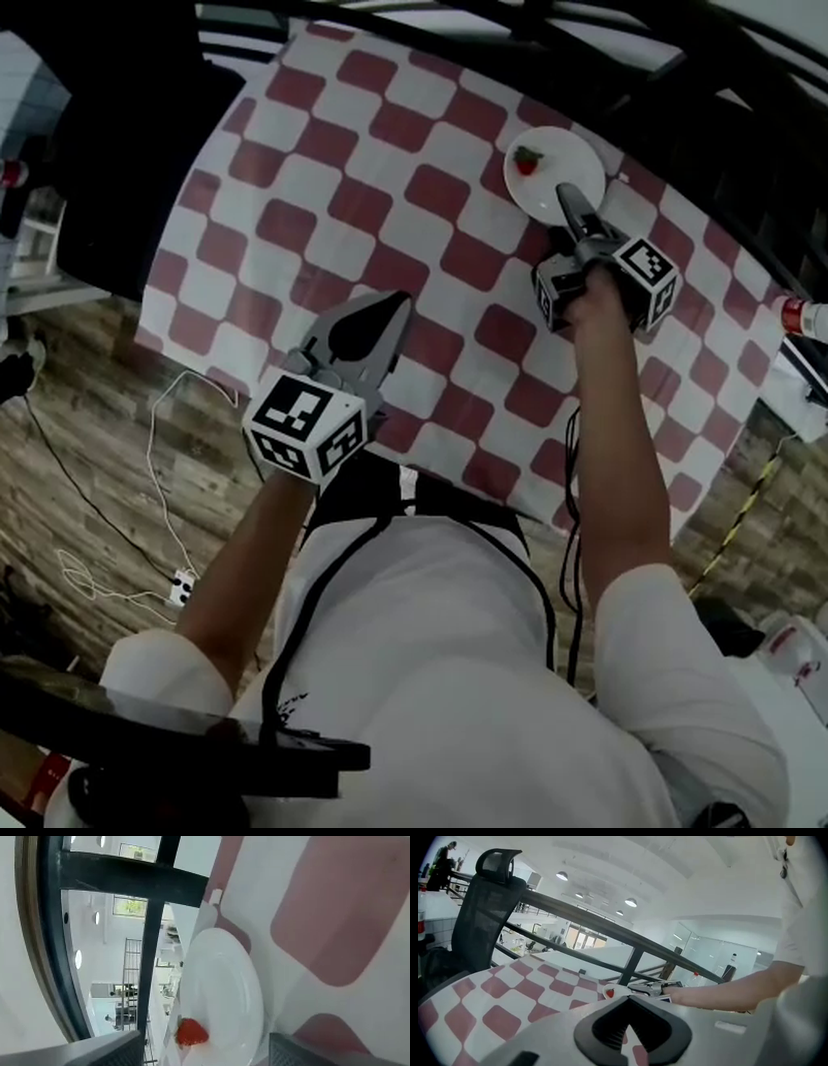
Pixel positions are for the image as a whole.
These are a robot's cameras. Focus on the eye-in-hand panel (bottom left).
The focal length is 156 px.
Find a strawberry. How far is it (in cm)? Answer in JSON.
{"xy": [192, 1032], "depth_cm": 14.7}
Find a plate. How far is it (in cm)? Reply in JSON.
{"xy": [227, 990], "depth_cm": 15.7}
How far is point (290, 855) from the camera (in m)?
0.092
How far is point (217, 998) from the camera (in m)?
0.173
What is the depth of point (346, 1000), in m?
0.063
